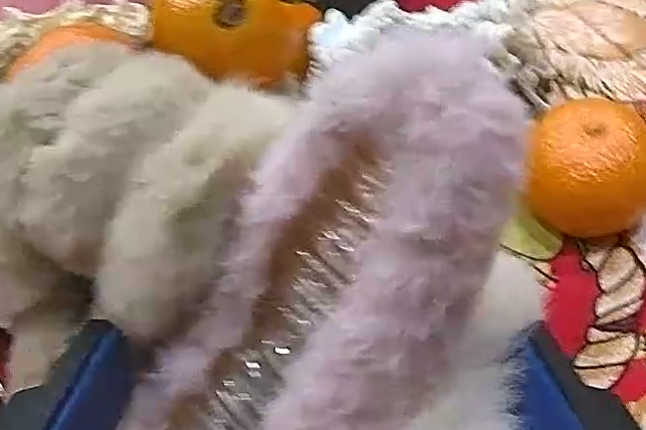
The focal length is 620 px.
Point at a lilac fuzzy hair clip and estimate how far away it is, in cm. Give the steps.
Pixel: (329, 325)
Opposite edges: (227, 256), (448, 377)
Span in pixels = √((448 - 227)² + (377 - 256)²) = 252 px
Actual span ≈ 4.3 cm
Distance from the camera = focal length × actual span / span in pixels = 620 × 4.3 / 252 = 10.6 cm
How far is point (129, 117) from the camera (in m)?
0.110
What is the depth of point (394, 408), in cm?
9.6
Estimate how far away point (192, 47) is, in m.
0.137
